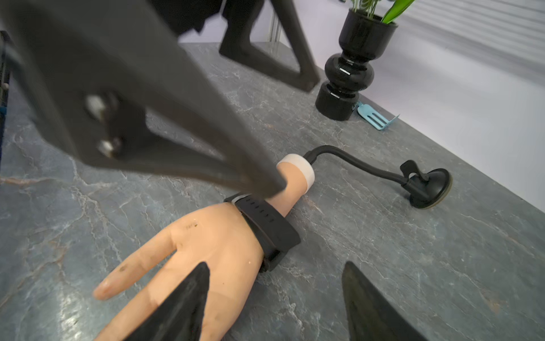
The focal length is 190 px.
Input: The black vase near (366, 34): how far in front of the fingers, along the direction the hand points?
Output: Roughly 13.0 inches.
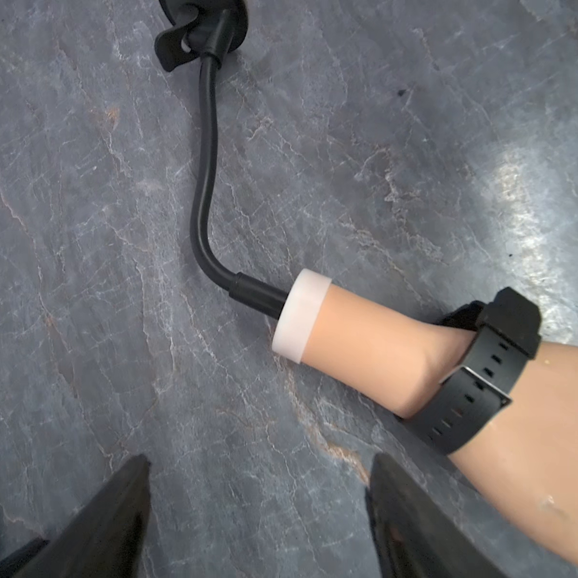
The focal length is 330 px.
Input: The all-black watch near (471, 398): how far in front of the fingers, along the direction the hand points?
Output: Roughly 1.6 inches.
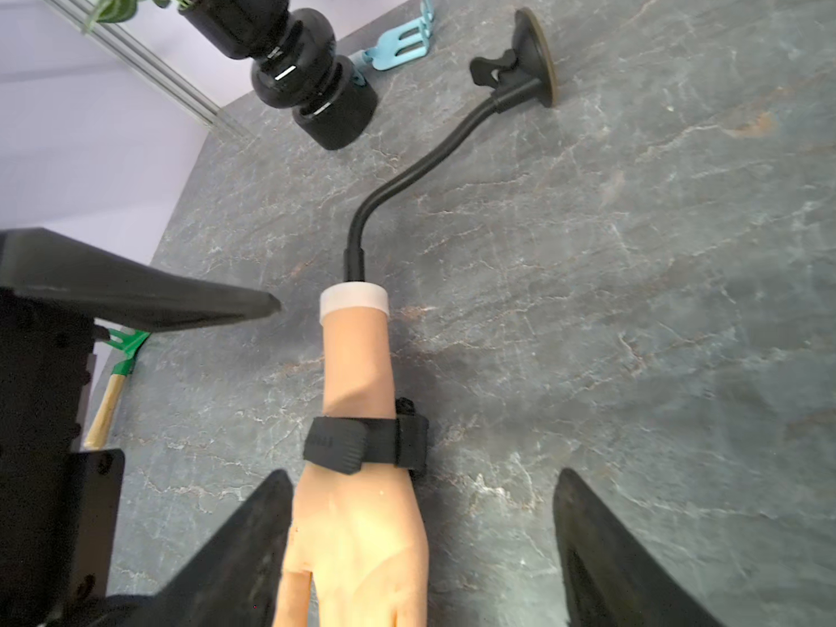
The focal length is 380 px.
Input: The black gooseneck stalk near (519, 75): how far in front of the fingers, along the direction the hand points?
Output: Roughly 10.3 inches.
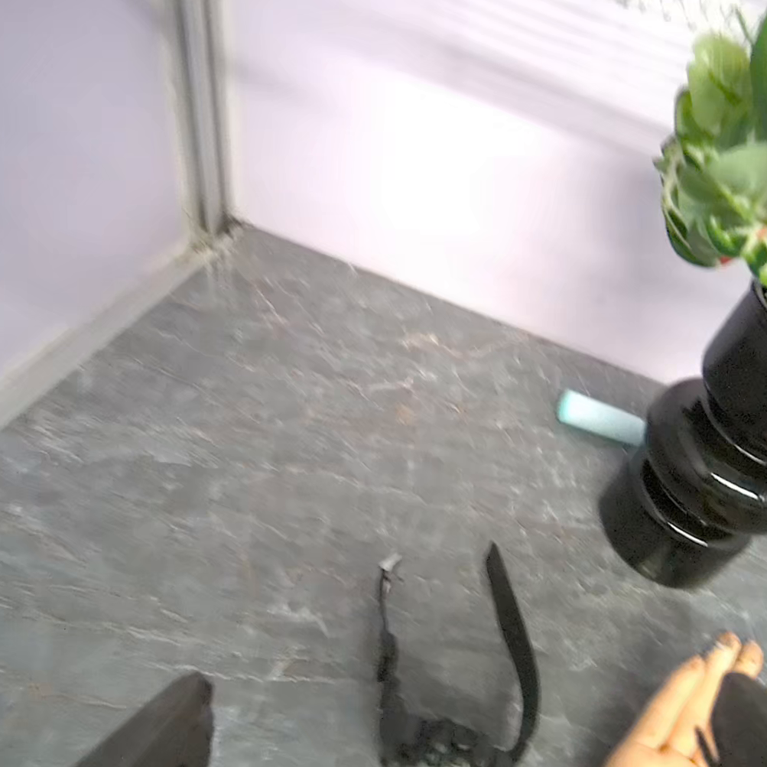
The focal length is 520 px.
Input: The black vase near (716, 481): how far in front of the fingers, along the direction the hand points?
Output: Roughly 7.1 inches.
